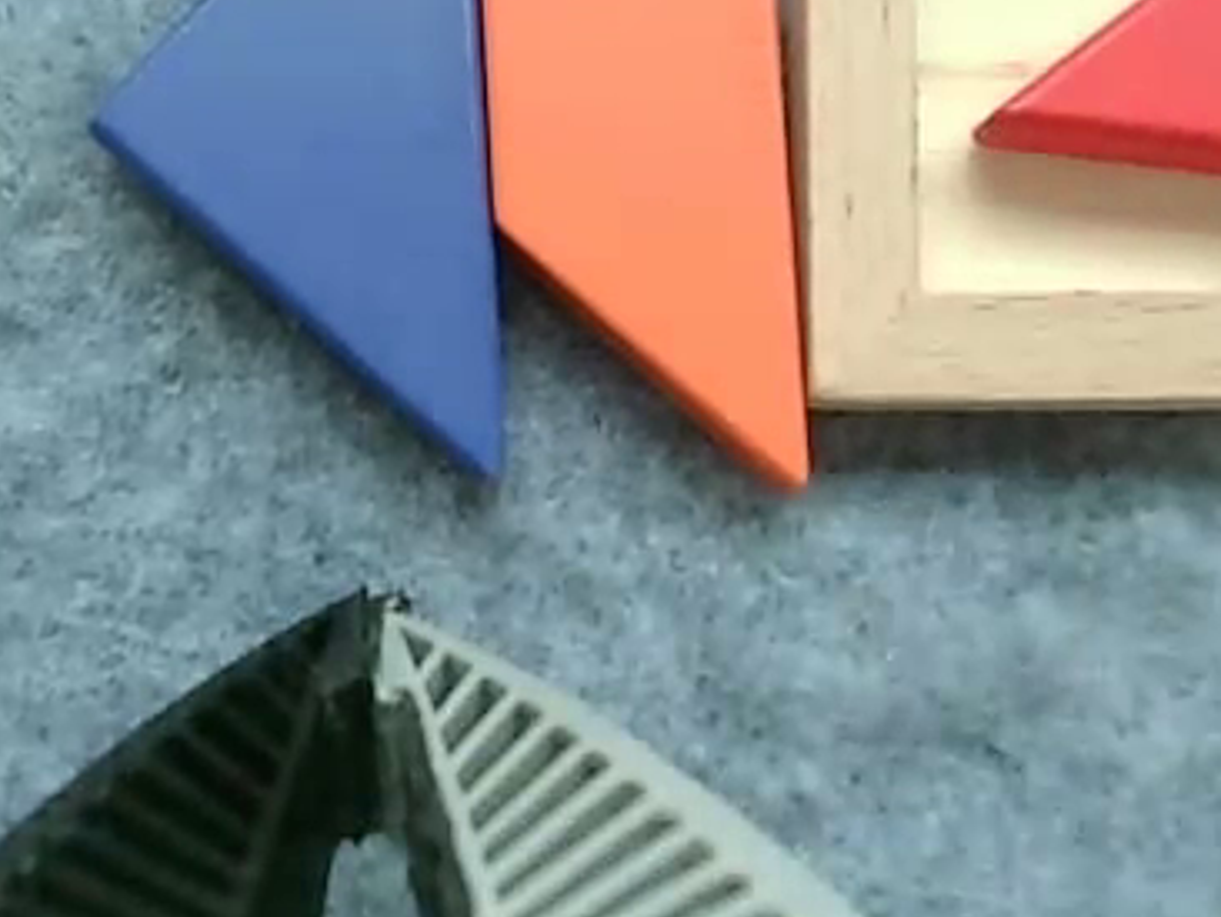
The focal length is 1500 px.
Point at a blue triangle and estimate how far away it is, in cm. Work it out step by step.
Position in the image: (308, 111)
Opposite edges: (94, 129), (481, 106)
Apparent span = √((481 − 94)² + (129 − 106)²) = 388 px
Actual span ≈ 3.3 cm
Depth = focal length × actual span ÷ apparent span = 1500 × 3.3 ÷ 388 = 12.8 cm
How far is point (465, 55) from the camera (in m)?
0.128
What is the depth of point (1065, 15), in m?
0.133
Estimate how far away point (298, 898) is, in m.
0.106
